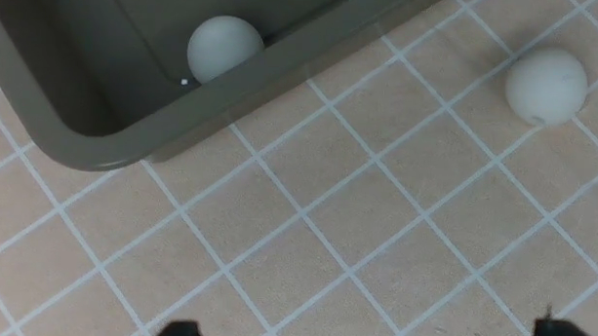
Find the depth of the spot at pixel (106, 65). In mm, please. Tell me briefly.
Answer:
The distance from the camera to the spot at pixel (106, 65) is 481 millimetres.
Find the depth of the spot at pixel (174, 43). In mm, please. Tell me briefly.
Answer:
The distance from the camera to the spot at pixel (174, 43) is 483 millimetres.
Find the depth of the spot at pixel (467, 32). In mm, please. Tell me briefly.
Answer:
The distance from the camera to the spot at pixel (467, 32) is 475 millimetres.
Find the depth of the spot at pixel (236, 319). In mm, please. Tell me briefly.
Answer:
The distance from the camera to the spot at pixel (236, 319) is 429 millimetres.
Find the depth of the spot at pixel (573, 163). In mm, please. Tell me briefly.
Answer:
The distance from the camera to the spot at pixel (573, 163) is 443 millimetres.
